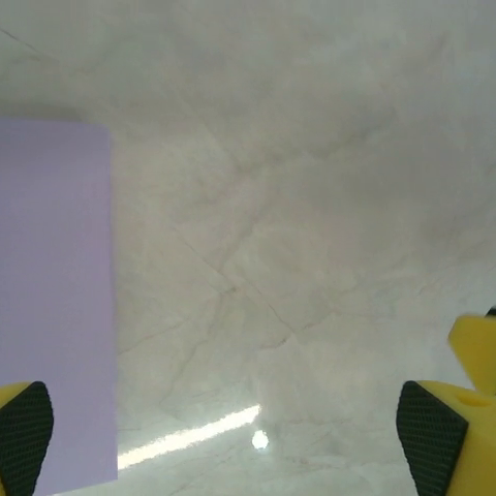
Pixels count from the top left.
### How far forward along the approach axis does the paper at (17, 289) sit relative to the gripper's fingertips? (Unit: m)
0.125 metres

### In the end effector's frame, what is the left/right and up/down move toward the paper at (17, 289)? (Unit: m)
Left 0.113 metres, down 0.047 metres

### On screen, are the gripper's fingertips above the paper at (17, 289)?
No

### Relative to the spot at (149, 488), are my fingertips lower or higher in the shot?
Higher

